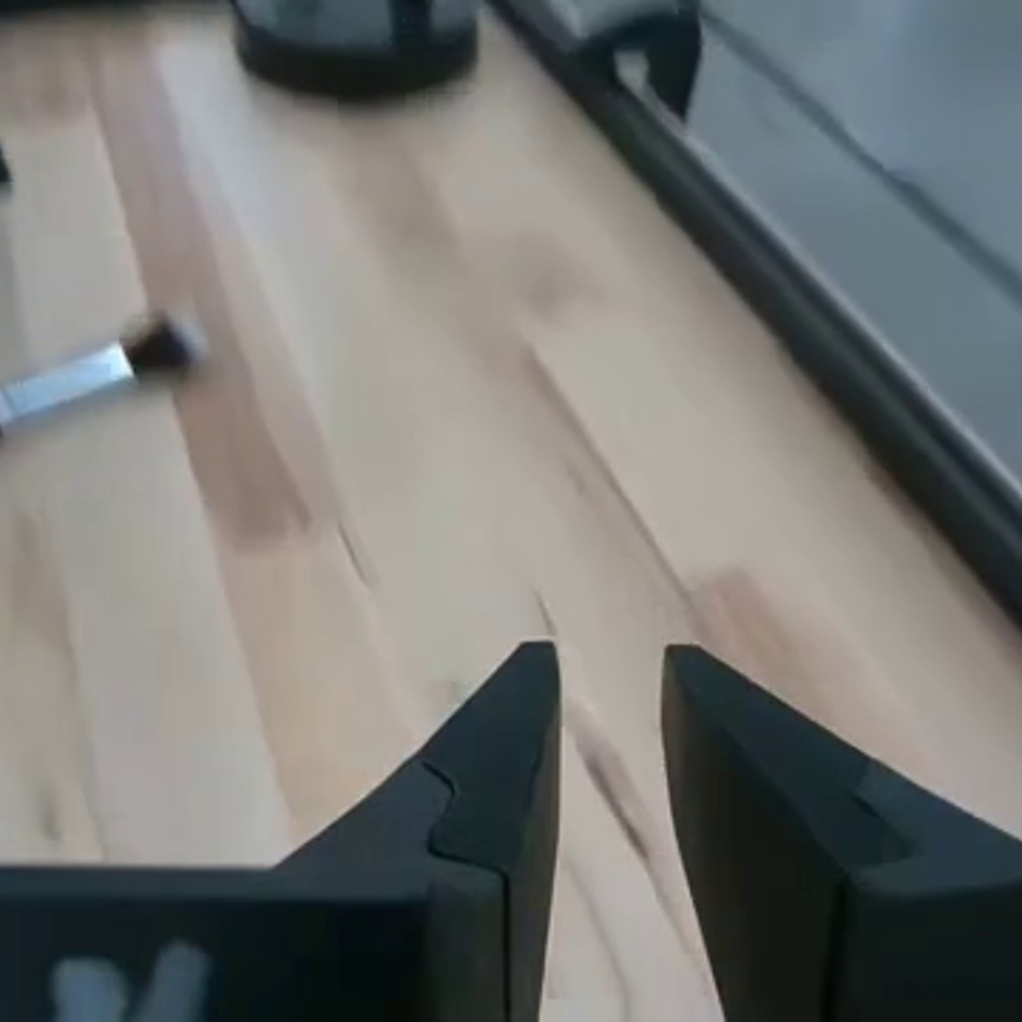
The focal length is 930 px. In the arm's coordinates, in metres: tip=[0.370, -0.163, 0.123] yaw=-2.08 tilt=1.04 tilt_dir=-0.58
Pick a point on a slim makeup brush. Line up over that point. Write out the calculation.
Slim makeup brush: pixel (157, 353)
Going straight down, the gripper lands at: (493, 962)
Gap right in the picture: about -0.124 m
Gap up in the picture: about 0.193 m
Picture right, in the arm's axes = (cos(yaw), sin(yaw)) = (cos(-2.08), sin(-2.08)) = (-0.487, -0.873)
Picture up, in the arm's axes = (-sin(yaw), cos(yaw)) = (0.873, -0.487)
Move = gap right * picture right + gap up * picture up = -0.124 * (-0.487, -0.873) + 0.193 * (0.873, -0.487) = (0.229, 0.014) m
New position = tip + move = (0.370, -0.163) + (0.229, 0.014) = (0.599, -0.149) m
Length of the move = sqrt(0.229^2 + 0.014^2) = 0.229 m
Lined up before moving (within 0.02 m)? 0.229 >= 0.02, so no
